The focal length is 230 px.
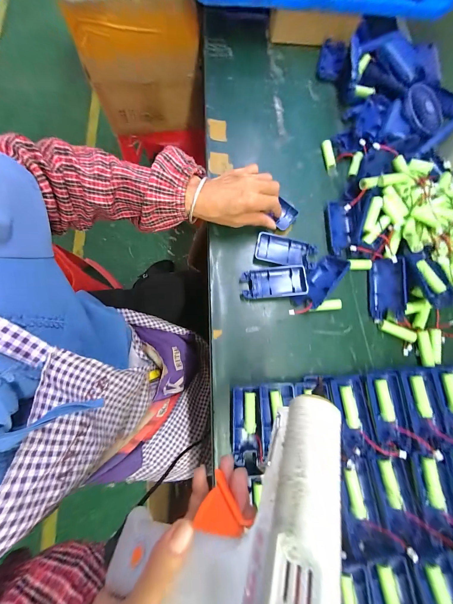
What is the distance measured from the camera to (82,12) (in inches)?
17.85

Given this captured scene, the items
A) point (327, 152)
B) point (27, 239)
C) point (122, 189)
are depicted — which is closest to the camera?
point (27, 239)

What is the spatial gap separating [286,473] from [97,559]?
189mm

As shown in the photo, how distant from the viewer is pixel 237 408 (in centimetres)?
31.7

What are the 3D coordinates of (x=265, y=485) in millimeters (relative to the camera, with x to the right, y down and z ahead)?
(28, 130, 166)

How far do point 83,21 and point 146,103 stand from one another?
0.591ft

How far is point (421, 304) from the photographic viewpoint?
343 millimetres

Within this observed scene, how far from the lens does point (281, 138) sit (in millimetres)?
421

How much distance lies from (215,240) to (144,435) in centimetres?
38.7

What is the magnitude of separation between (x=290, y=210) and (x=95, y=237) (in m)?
1.014

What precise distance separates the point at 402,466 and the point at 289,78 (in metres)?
0.660

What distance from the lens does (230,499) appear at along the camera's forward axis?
0.178 m

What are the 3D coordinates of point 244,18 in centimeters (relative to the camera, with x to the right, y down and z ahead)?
(3.6, -56.8, 46.7)

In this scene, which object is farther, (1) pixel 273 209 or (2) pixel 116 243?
(2) pixel 116 243

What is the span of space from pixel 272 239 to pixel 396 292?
202 mm

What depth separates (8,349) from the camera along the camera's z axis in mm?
200

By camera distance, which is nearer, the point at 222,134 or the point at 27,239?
the point at 27,239

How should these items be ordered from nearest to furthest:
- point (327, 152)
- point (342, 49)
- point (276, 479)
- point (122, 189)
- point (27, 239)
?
1. point (276, 479)
2. point (27, 239)
3. point (122, 189)
4. point (327, 152)
5. point (342, 49)

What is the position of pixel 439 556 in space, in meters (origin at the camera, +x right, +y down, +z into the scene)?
(0.237, 0.283, 0.259)

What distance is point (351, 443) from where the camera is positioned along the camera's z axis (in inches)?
11.75

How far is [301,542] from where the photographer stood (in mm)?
130

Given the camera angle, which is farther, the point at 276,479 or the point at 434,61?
the point at 434,61

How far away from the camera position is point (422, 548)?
0.868ft
